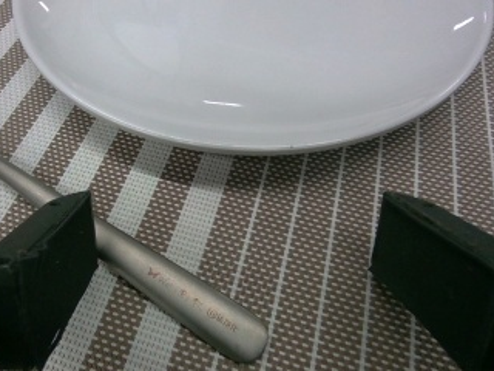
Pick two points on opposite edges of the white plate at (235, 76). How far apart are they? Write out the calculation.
True size ~ 14.2 cm
Edge pixels: (47, 77), (465, 77)
Apparent size = 465 - 47 = 418 px
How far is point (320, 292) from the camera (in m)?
0.099
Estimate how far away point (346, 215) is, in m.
0.110
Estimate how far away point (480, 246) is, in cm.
6.0
